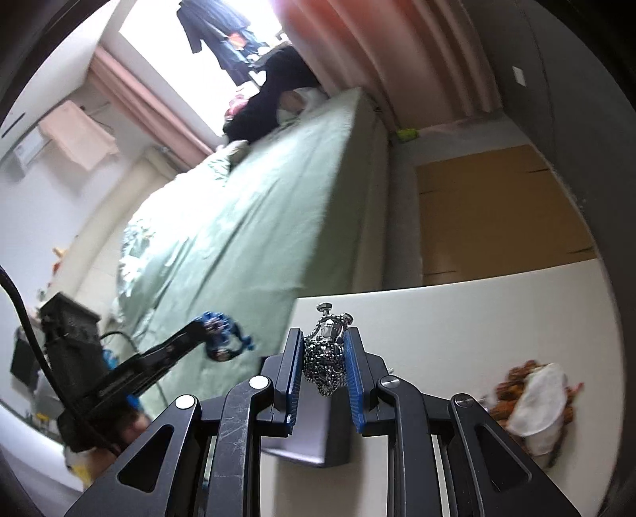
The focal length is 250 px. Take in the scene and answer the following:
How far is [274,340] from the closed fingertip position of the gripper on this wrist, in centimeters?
24.7

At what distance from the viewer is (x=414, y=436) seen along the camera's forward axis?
0.05m

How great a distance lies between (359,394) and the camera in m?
0.07

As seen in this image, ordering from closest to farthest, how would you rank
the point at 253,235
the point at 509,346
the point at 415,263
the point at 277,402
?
the point at 277,402 → the point at 509,346 → the point at 253,235 → the point at 415,263

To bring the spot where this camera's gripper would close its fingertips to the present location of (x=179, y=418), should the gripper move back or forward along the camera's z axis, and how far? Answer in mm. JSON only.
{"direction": "back", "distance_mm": 73}

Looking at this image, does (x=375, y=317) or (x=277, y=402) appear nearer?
(x=277, y=402)

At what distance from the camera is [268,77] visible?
3.712ft

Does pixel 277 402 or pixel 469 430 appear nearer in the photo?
pixel 469 430

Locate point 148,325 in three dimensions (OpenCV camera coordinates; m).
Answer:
(-0.672, 0.201, 0.763)

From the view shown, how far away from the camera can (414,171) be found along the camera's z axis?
1.10 meters

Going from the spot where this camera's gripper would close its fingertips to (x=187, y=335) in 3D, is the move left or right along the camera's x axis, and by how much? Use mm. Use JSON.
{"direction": "left", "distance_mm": 112}

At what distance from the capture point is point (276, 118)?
4.726 feet

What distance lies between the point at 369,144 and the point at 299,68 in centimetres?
79.9

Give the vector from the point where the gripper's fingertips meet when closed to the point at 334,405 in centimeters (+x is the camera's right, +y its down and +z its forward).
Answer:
(1.1, 8.2, 6.8)

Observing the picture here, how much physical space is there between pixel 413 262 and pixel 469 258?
201 mm

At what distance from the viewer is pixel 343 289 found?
0.51 meters

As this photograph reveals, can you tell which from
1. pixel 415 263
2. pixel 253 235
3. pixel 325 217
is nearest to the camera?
pixel 325 217

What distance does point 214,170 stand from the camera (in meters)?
1.32

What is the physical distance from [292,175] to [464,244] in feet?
2.02

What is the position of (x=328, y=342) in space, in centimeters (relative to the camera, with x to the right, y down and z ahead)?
(0.4, 3.3, 11.5)

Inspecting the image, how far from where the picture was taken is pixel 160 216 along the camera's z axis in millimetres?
979

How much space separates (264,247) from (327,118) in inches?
30.52

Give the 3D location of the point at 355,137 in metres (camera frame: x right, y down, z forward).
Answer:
(0.123, -0.480, 0.767)

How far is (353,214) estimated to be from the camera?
0.62m

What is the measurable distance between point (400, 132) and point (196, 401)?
1622mm

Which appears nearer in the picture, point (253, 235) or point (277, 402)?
point (277, 402)

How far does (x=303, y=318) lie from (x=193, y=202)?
3.604 feet
